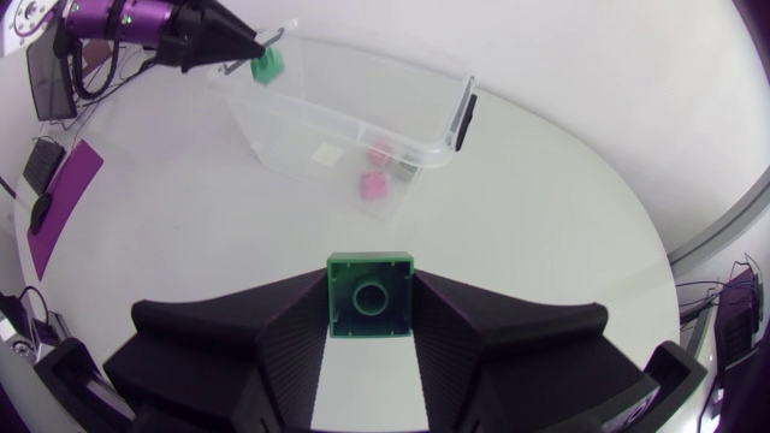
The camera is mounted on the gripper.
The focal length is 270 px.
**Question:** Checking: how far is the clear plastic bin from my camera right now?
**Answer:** 42.5 cm.

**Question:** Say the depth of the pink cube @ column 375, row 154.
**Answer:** 26.6 cm.

